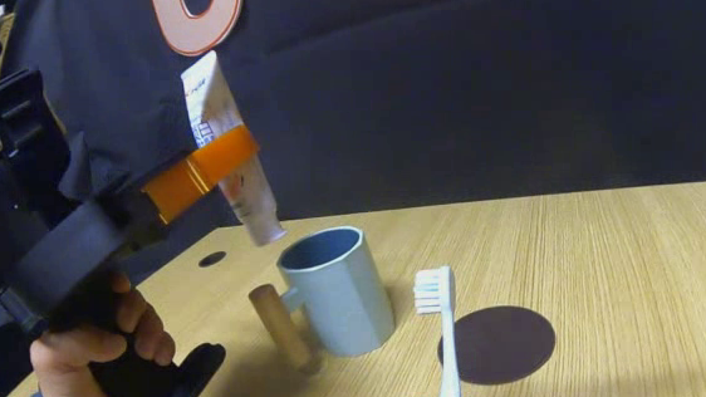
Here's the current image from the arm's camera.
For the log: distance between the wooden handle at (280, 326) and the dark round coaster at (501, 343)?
Around 17.0 centimetres.
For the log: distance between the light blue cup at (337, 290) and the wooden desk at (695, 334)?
Around 27.4 centimetres.
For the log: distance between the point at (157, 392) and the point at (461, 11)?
Around 48.3 centimetres.
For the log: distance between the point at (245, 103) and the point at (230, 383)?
Around 47.0 centimetres.
